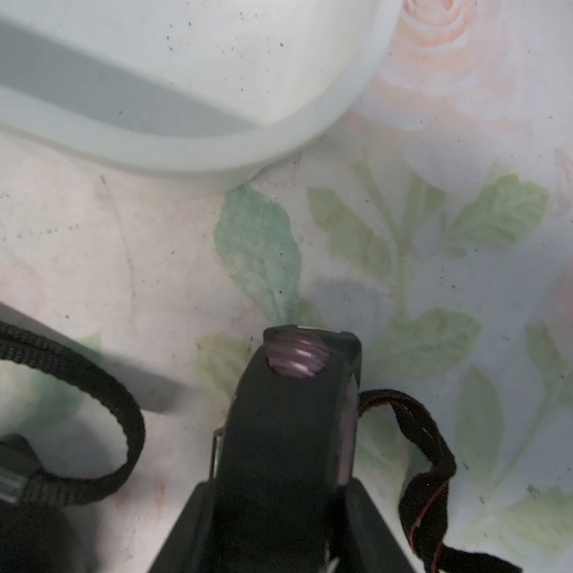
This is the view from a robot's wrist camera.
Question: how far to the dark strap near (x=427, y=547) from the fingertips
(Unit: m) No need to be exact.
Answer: 0.08

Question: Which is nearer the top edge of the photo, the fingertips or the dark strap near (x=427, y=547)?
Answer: the fingertips

